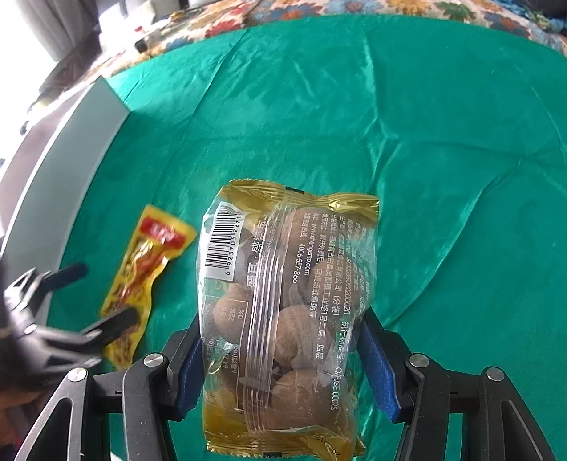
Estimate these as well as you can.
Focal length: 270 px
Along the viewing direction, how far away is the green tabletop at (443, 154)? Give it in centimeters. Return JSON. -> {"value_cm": 21.1}
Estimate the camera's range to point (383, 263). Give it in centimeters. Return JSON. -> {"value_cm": 18.7}
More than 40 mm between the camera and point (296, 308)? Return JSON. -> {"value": true}
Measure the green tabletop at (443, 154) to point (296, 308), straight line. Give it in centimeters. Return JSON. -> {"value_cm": 20.7}
